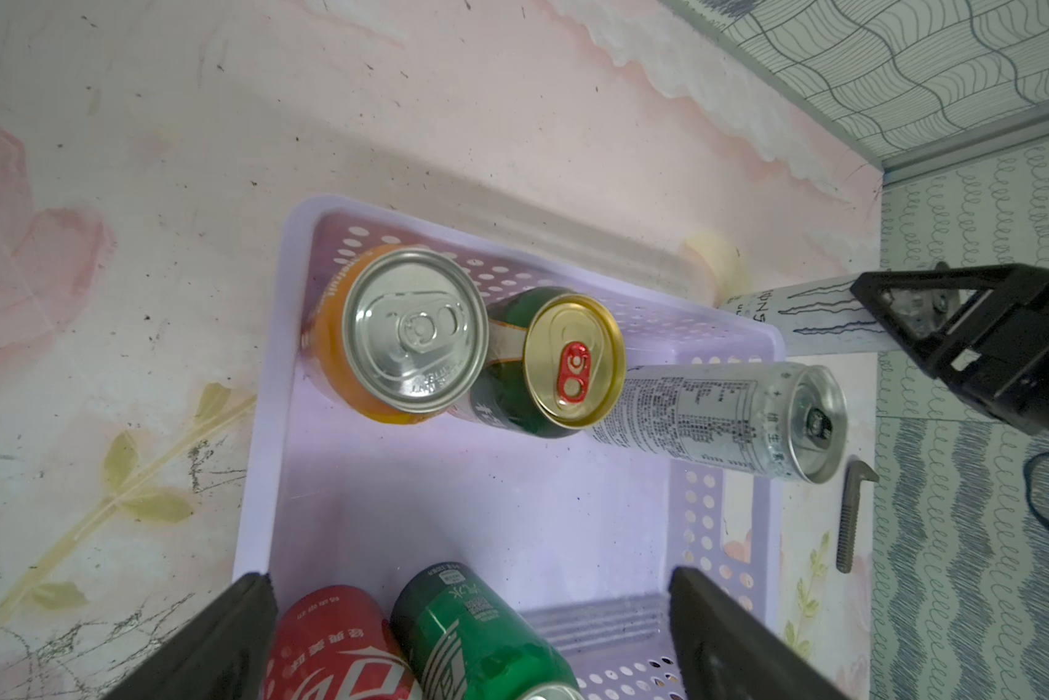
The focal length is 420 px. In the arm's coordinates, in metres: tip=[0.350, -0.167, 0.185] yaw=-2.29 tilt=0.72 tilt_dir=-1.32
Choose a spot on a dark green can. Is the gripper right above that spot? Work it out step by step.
Dark green can: at (546, 388)
Where the gripper would land: (345, 480)
Error right in the image ≈ 0.060 m
Error up in the image ≈ 0.046 m
Image right, in the arm's axes = (cos(yaw), sin(yaw)) = (cos(-2.29), sin(-2.29)) = (-0.659, -0.752)
Image up, in the arm's axes = (-sin(yaw), cos(yaw)) = (0.752, -0.659)
Move = error right * image right + error up * image up = 0.060 * (-0.659, -0.752) + 0.046 * (0.752, -0.659) = (-0.005, -0.075) m
Goal = tip + move = (0.350, -0.167) + (-0.005, -0.075) = (0.345, -0.242) m
Length of the move = sqrt((-0.005)^2 + (-0.075)^2) = 0.075 m
Lined up (within 0.02 m)? 0.075 >= 0.02, so no
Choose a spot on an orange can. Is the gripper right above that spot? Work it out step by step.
Orange can: at (394, 334)
Where the gripper would land: (345, 480)
Error right in the image ≈ -0.005 m (as if seen from straight overhead; perspective puts the point's pixel right of the landing spot)
Error up in the image ≈ 0.063 m
Image right, in the arm's axes = (cos(yaw), sin(yaw)) = (cos(-2.29), sin(-2.29)) = (-0.659, -0.752)
Image up, in the arm's axes = (-sin(yaw), cos(yaw)) = (0.752, -0.659)
Move = error right * image right + error up * image up = -0.005 * (-0.659, -0.752) + 0.063 * (0.752, -0.659) = (0.051, -0.038) m
Goal = tip + move = (0.350, -0.167) + (0.051, -0.038) = (0.401, -0.205) m
Length of the move = sqrt(0.051^2 + (-0.038)^2) = 0.064 m
Lined up (within 0.02 m)? 0.064 >= 0.02, so no
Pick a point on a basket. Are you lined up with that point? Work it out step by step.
Basket: at (574, 519)
Where the gripper would land: (345, 480)
Error right in the image ≈ 0.171 m
Error up in the image ≈ -0.040 m
Image right, in the arm's axes = (cos(yaw), sin(yaw)) = (cos(-2.29), sin(-2.29)) = (-0.659, -0.752)
Image up, in the arm's axes = (-sin(yaw), cos(yaw)) = (0.752, -0.659)
Move = error right * image right + error up * image up = 0.171 * (-0.659, -0.752) + (-0.040) * (0.752, -0.659) = (-0.143, -0.102) m
Goal = tip + move = (0.350, -0.167) + (-0.143, -0.102) = (0.207, -0.269) m
Length of the move = sqrt((-0.143)^2 + (-0.102)^2) = 0.176 m
Lined up (within 0.02 m)? 0.176 >= 0.02, so no
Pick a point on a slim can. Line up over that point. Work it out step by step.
Slim can: at (758, 419)
Where the gripper would land: (345, 480)
Error right in the image ≈ 0.172 m
Error up in the image ≈ 0.034 m
Image right, in the arm's axes = (cos(yaw), sin(yaw)) = (cos(-2.29), sin(-2.29)) = (-0.659, -0.752)
Image up, in the arm's axes = (-sin(yaw), cos(yaw)) = (0.752, -0.659)
Move = error right * image right + error up * image up = 0.172 * (-0.659, -0.752) + 0.034 * (0.752, -0.659) = (-0.088, -0.152) m
Goal = tip + move = (0.350, -0.167) + (-0.088, -0.152) = (0.262, -0.319) m
Length of the move = sqrt((-0.088)^2 + (-0.152)^2) = 0.176 m
Already lined up (within 0.02 m)? 0.176 >= 0.02, so no
